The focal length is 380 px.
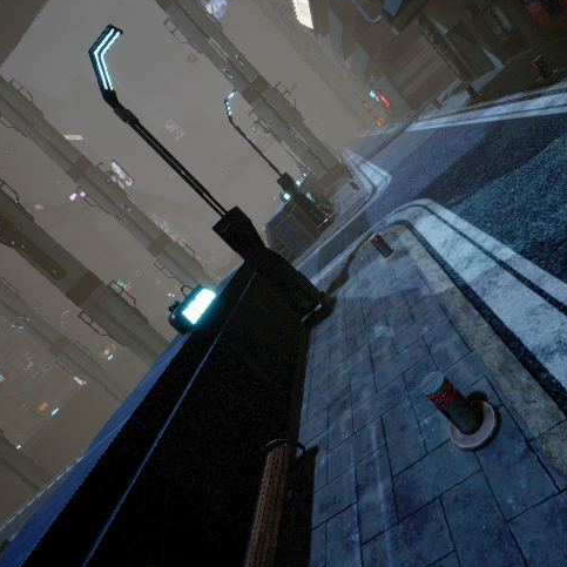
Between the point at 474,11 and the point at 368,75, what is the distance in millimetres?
21785

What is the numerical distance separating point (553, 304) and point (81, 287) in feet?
83.6

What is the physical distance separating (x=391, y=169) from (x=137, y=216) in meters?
25.0

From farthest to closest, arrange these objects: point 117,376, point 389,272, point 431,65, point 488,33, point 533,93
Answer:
point 117,376, point 431,65, point 488,33, point 533,93, point 389,272

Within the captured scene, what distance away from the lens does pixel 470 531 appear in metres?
2.73

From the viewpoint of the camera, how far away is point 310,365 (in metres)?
6.95

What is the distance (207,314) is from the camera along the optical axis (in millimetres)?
6631

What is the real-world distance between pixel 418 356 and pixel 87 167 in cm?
3489

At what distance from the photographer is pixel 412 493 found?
10.9 ft

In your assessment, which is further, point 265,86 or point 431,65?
point 265,86

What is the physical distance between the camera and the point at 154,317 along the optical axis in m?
73.5

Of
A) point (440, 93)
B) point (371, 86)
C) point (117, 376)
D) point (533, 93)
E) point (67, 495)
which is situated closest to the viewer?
point (67, 495)

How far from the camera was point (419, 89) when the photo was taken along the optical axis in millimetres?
25998

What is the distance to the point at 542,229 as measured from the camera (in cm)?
446

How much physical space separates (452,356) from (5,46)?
46.8 m

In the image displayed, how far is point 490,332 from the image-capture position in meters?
3.90

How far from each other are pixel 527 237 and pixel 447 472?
10.3 feet

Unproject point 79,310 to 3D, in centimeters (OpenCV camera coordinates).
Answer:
(-3798, 468, 7516)

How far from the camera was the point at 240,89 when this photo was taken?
28.6 meters

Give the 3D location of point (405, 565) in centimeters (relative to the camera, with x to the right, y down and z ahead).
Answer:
(93, 209, 294)

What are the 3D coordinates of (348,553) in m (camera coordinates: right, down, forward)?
(0.58, 2.32, 3.44)

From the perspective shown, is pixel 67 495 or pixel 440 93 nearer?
pixel 67 495

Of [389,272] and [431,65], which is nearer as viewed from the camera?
[389,272]
